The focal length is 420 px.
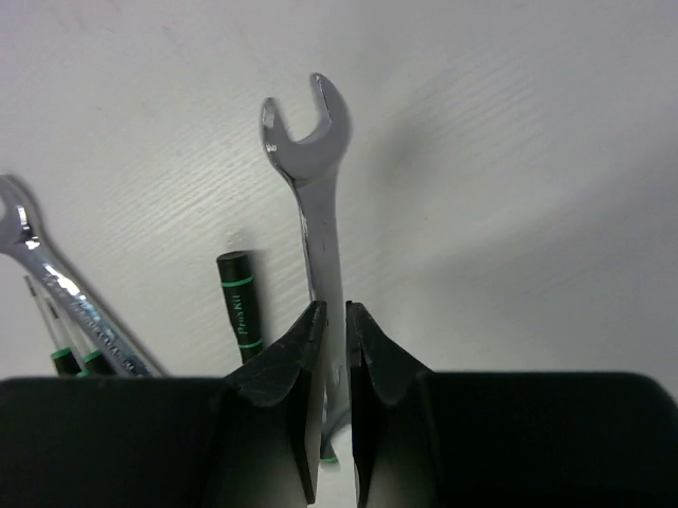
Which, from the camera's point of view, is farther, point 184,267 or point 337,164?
point 184,267

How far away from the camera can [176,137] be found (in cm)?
21.4

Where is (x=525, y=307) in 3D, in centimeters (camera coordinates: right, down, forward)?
(9.1, 2.6, 19.9)

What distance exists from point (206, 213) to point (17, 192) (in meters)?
0.115

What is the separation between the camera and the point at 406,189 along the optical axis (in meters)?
0.198

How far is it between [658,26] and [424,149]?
0.336 feet

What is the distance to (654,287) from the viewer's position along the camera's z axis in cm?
18.6

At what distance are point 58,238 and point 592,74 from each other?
286 millimetres

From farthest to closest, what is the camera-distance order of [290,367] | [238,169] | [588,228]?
[238,169]
[588,228]
[290,367]

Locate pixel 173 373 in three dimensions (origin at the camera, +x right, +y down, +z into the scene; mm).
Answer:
(-95, 71, 245)

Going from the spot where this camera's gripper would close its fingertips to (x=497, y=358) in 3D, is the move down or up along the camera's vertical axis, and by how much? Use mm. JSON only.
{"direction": "down", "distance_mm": 32}

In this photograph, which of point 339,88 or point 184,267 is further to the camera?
point 184,267

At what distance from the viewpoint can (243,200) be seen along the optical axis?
0.704 ft

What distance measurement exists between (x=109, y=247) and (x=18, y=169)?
6.9 centimetres

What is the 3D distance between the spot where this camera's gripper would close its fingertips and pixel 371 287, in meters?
0.065

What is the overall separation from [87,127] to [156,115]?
0.139ft

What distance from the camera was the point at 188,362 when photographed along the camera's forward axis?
241mm

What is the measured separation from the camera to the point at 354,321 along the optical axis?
0.122m

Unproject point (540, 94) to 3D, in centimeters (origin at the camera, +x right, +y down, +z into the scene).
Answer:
(8.9, -6.8, 17.9)

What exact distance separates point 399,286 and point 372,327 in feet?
0.318

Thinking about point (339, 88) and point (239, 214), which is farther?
point (239, 214)

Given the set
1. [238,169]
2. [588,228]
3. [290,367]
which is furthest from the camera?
[238,169]

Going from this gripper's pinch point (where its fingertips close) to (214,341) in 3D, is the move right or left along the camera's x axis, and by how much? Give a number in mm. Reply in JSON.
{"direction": "left", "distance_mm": 68}

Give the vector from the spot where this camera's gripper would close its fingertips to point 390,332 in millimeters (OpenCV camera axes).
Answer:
(28, 21, 65)

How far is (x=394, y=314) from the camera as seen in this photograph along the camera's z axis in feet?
0.694

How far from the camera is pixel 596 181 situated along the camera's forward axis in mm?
182

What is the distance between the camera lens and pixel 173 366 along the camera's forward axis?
0.799ft
